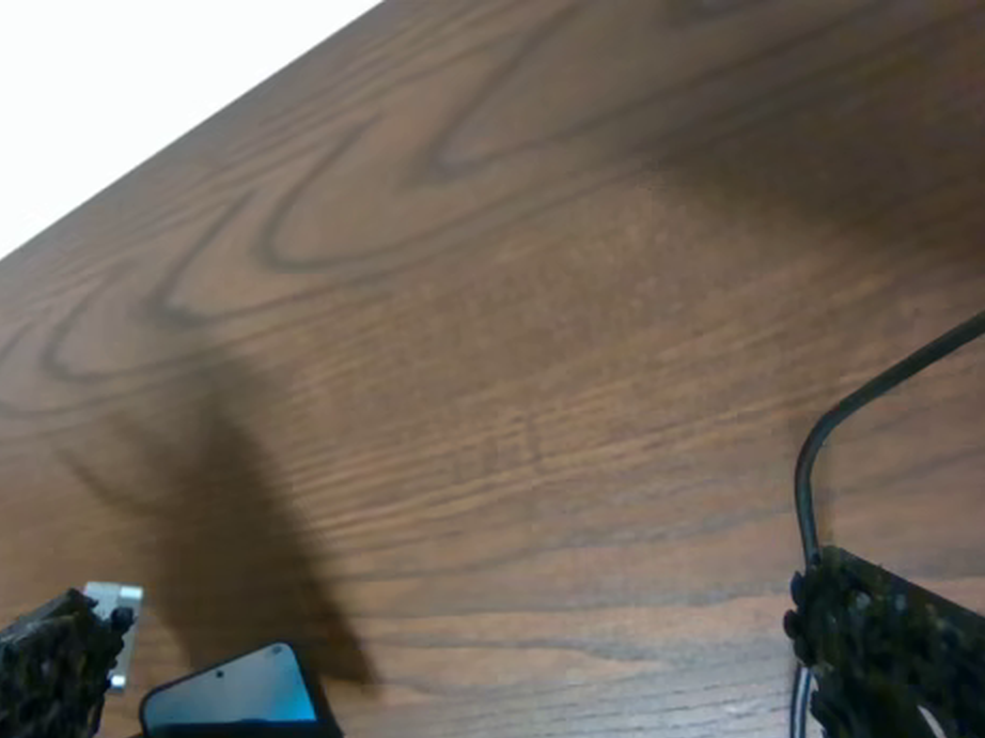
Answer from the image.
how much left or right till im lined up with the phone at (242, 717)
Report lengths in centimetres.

Best guess: 8.1 centimetres left.

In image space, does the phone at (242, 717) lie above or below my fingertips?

In the photo, the phone at (242, 717) is below the fingertips.

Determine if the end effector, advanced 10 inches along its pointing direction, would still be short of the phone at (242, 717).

no

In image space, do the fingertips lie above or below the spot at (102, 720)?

The fingertips appear above the spot at (102, 720) in the image.

